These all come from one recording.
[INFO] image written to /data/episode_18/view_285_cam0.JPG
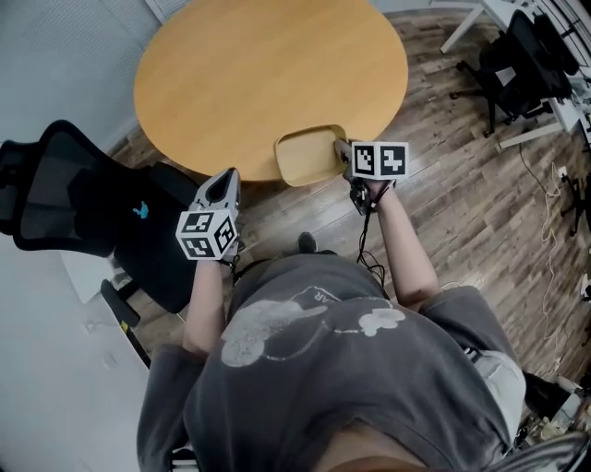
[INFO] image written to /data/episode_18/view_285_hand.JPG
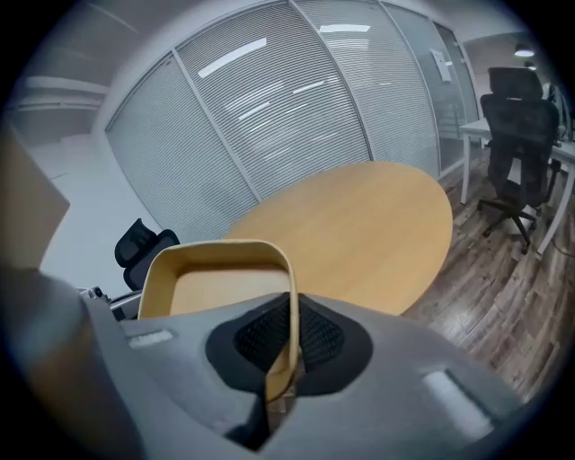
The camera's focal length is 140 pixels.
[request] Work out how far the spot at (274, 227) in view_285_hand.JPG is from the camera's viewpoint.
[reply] 0.565 m.
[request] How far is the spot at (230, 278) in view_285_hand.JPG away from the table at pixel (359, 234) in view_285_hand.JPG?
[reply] 0.302 m.
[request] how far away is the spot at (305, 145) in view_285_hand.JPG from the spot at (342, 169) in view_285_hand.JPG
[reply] 0.450 m.
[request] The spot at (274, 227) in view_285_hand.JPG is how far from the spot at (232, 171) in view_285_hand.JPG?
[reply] 0.810 m.
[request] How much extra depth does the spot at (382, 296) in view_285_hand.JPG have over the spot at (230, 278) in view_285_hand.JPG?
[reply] 0.051 m.
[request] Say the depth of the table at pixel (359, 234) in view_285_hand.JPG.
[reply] 0.314 m.
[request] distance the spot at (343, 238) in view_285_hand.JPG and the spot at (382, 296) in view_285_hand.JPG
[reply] 0.173 m.
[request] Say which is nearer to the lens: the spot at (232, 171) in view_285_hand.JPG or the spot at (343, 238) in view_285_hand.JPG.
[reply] The spot at (343, 238) in view_285_hand.JPG.
